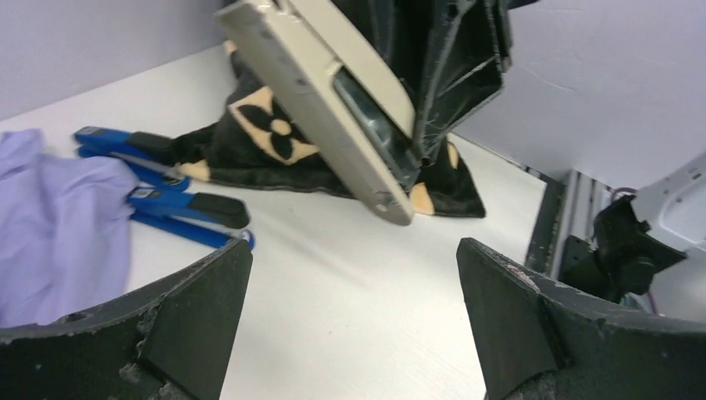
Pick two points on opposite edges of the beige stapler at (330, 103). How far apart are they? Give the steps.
Real span ≈ 5.5 cm
Endpoints: (300, 128), (383, 62)
Span in the image = √((383 - 300)² + (128 - 62)²) = 106 px
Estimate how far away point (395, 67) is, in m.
0.232
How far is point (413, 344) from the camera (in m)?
0.400
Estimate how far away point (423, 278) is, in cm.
46.2
